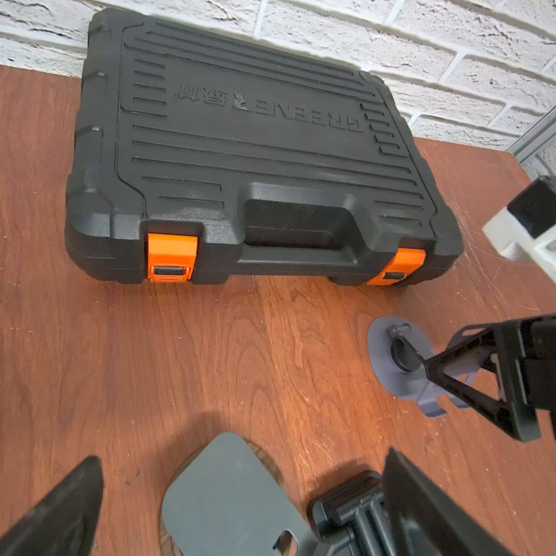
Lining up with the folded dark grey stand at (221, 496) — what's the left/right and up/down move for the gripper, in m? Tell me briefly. 0.016 m to the left and 0.116 m down, roughly.
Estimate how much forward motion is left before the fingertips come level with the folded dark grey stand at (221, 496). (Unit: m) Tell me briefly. Close to 0.060 m.
